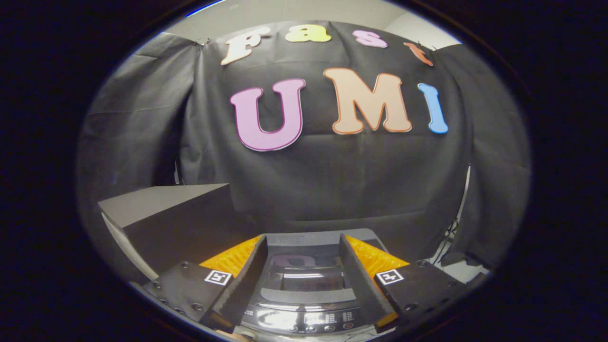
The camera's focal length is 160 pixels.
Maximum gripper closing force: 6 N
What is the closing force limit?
The gripper's closing force is limited to 6 N.
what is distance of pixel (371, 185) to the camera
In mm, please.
539 millimetres
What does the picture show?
A fisheye view of a two-fingered gripper facing a dark object with a glossy front, with colourful letters on a black cloth behind it.
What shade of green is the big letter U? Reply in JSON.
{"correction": "The big letter U is not green", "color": "light purple"}
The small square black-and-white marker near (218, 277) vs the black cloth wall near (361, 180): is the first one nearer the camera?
yes
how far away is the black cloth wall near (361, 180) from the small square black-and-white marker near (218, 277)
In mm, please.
540 millimetres
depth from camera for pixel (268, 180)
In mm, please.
572 millimetres
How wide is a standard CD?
A standard CD is 12 cm in diameter.
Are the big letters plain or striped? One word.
Plain
